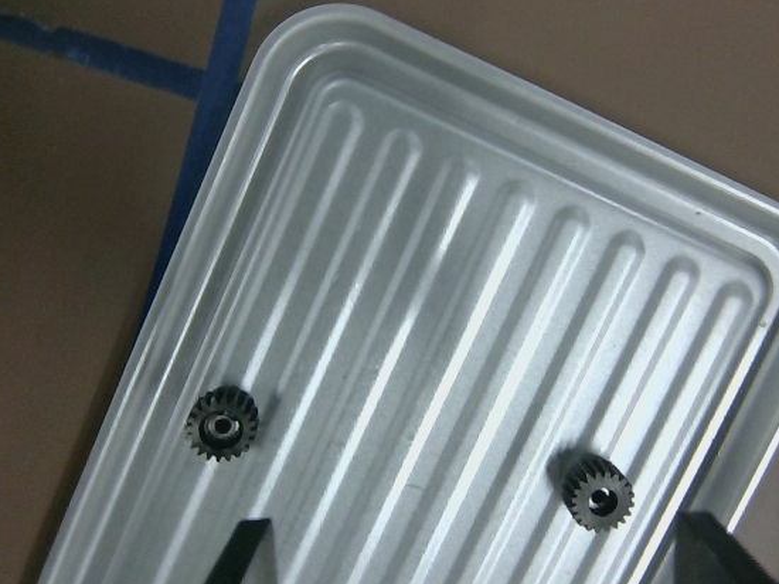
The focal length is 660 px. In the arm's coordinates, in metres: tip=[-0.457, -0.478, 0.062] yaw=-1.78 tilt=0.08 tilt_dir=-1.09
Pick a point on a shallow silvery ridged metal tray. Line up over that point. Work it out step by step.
Shallow silvery ridged metal tray: at (458, 279)
Where the gripper would land: (447, 453)
Error right in the image ≈ 0.005 m
Error up in the image ≈ 0.059 m
Image right, in the arm's axes = (cos(yaw), sin(yaw)) = (cos(-1.78), sin(-1.78)) = (-0.208, -0.978)
Image up, in the arm's axes = (-sin(yaw), cos(yaw)) = (0.978, -0.208)
Move = error right × image right + error up × image up = 0.005 × (-0.208, -0.978) + 0.059 × (0.978, -0.208) = (0.057, -0.017) m
Goal = tip + move = (-0.457, -0.478) + (0.057, -0.017) = (-0.400, -0.495) m
Length of the move = √(0.057² + (-0.017)²) = 0.059 m
Already lined up (within 0.02 m)? 0.059 ≥ 0.02, so no
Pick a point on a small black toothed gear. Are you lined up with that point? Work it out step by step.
Small black toothed gear: at (223, 421)
Where the gripper would land: (447, 453)
Error right in the image ≈ -0.073 m
Error up in the image ≈ 0.016 m
Image right, in the arm's axes = (cos(yaw), sin(yaw)) = (cos(-1.78), sin(-1.78)) = (-0.208, -0.978)
Image up, in the arm's axes = (-sin(yaw), cos(yaw)) = (0.978, -0.208)
Move = error right × image right + error up × image up = -0.073 × (-0.208, -0.978) + 0.016 × (0.978, -0.208) = (0.031, 0.068) m
Goal = tip + move = (-0.457, -0.478) + (0.031, 0.068) = (-0.426, -0.410) m
Length of the move = √(0.031² + 0.068²) = 0.075 m
Lined up (within 0.02 m)? 0.075 ≥ 0.02, so no
